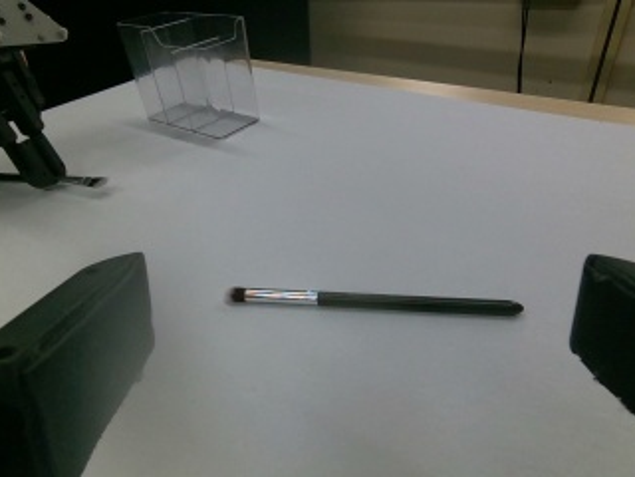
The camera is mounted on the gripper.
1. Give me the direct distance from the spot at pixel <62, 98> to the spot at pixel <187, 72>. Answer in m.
Straight line: 0.636 meters.
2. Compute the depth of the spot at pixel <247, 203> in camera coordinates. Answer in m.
0.324 meters, roughly.
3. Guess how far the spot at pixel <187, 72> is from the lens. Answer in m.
Its depth is about 0.395 meters.
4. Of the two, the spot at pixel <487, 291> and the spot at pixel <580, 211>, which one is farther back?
The farther one is the spot at pixel <580, 211>.
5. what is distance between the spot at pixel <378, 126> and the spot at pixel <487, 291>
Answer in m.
approx 0.234 meters
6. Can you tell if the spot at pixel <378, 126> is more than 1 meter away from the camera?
no
